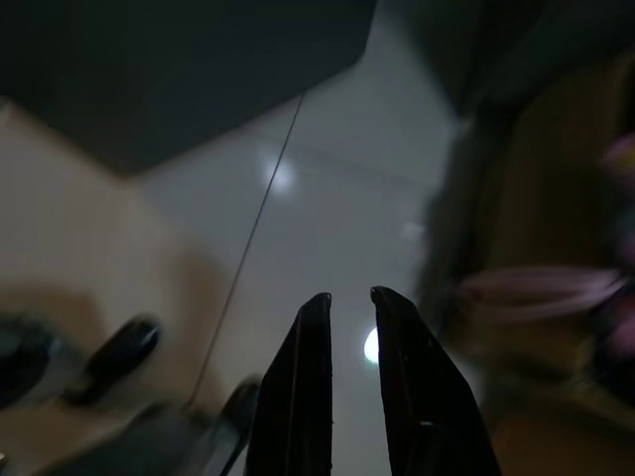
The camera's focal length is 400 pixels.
Find the distance between the spot at pixel (202, 399) and the spot at pixel (388, 188). In meters, please. Return JSON.
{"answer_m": 0.491}
From where this photo was taken, how far away is the spot at pixel (202, 399)? In meters, please. Return JSON.
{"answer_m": 0.672}
Depth check: is the spot at pixel (323, 164) in front of the spot at pixel (383, 335) from the camera's point of view? Return JSON.
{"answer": false}
Measured from the camera, is the spot at pixel (388, 188) farther than the spot at pixel (396, 364)? Return JSON.
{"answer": true}
